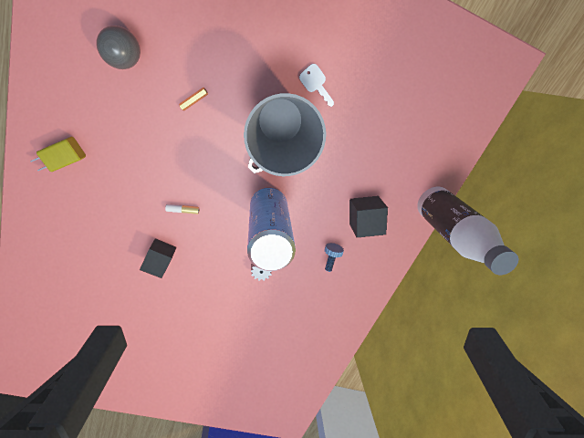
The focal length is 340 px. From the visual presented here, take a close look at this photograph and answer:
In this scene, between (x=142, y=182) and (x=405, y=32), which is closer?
(x=405, y=32)

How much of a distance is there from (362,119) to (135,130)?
0.292 meters

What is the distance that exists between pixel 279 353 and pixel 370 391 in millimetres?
451

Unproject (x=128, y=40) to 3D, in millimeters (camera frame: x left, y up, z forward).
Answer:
(172, 187, 355)

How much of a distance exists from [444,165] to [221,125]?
0.317 m

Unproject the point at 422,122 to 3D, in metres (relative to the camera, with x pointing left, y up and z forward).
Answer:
(-0.176, 0.129, 0.455)

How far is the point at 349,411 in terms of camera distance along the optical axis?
5.447 feet

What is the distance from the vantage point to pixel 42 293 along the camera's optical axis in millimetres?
522

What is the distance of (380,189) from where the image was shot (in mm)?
493

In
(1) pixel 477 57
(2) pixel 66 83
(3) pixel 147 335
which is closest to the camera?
(2) pixel 66 83

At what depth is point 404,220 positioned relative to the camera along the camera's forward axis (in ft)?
1.704

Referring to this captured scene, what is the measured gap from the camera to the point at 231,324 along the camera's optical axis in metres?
0.581

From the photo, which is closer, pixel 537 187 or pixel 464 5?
pixel 537 187

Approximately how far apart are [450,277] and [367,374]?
1.289 ft

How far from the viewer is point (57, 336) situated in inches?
22.06

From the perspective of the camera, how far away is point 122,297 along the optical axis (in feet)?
1.762

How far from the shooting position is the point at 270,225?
36.8 centimetres
